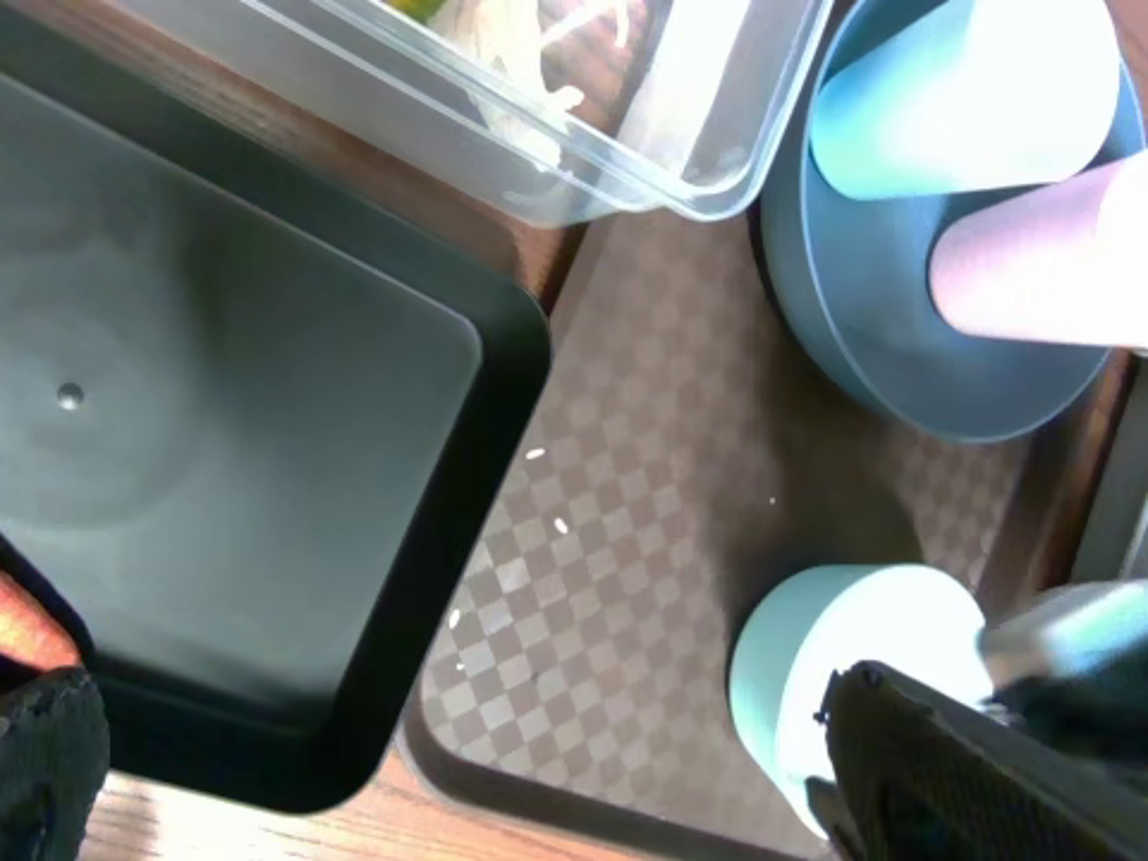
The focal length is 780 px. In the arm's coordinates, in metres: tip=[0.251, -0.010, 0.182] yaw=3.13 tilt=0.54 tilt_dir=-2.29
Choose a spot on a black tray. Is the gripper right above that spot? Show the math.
Black tray: at (192, 379)
Where the gripper would land: (261, 498)
Offset right in the picture ≈ -0.022 m
Offset up in the picture ≈ 0.041 m
Picture right, in the arm's axes = (cos(yaw), sin(yaw)) = (cos(3.13), sin(3.13)) = (-1.000, 0.012)
Picture up, in the arm's axes = (-sin(yaw), cos(yaw)) = (-0.012, -1.000)
Move = offset right * picture right + offset up * picture up = -0.022 * (-1.000, 0.012) + 0.041 * (-0.012, -1.000) = (0.022, -0.041) m
Goal = tip + move = (0.251, -0.010) + (0.022, -0.041) = (0.273, -0.051) m
Length of the move = sqrt(0.022^2 + (-0.041)^2) = 0.047 m
Lined up (within 0.02 m)? 0.047 >= 0.02, so no
